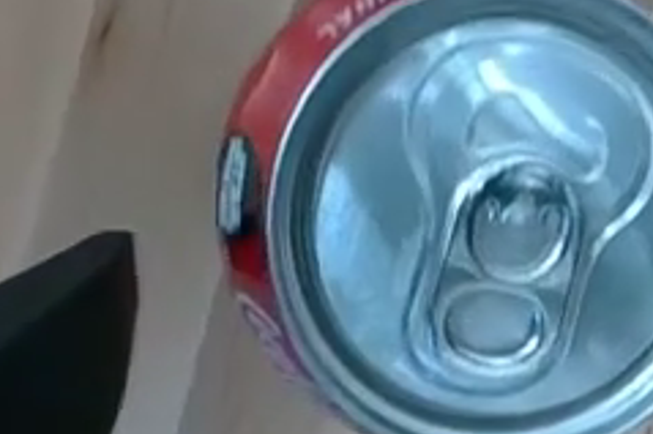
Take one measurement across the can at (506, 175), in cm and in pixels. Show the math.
Actual size: about 5.6 cm
Endpoints: (331, 405), (636, 6)
Size in pixels = sqrt((636 - 331)^2 + (405 - 6)^2) = 502 px
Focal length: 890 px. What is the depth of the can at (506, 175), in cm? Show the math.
Depth = focal length * actual size / size in pixels = 890 * 5.6 / 502 = 9.9 cm
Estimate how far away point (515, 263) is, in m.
0.097
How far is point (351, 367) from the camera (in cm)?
9.6
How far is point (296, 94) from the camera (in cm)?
9.5
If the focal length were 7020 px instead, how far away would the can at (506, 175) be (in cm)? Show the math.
Depth = focal length * actual size / size in pixels = 7020 * 5.6 / 502 = 78.3 cm
